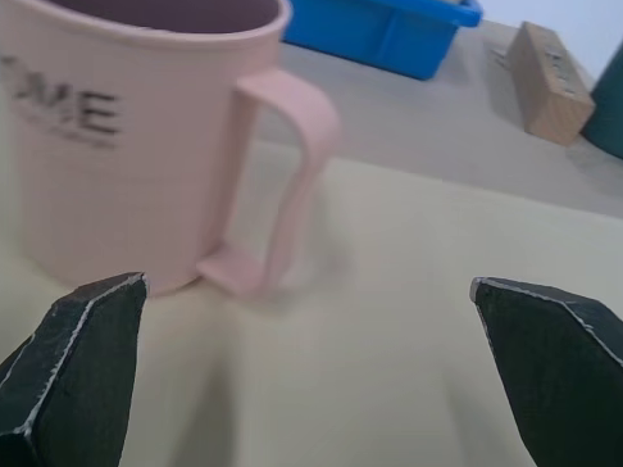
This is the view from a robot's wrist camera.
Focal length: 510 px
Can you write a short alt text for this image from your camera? A pink mug with dark lettering stands on a pale surface beyond two dark gripper fingers.
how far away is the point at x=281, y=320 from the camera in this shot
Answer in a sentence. The distance from the camera to the point at x=281, y=320 comes out to 7.1 inches.
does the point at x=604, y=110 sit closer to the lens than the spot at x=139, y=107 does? no
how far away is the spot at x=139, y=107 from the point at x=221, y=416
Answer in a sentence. Going straight from the point at x=221, y=416 to the spot at x=139, y=107 covers 3.5 inches.
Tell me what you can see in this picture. I see my two dark gripper fingers in front of a pink mug on a pale surface, with a blue plastic container, a wooden block and part of a dark green object behind it.
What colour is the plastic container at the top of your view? Bright blue
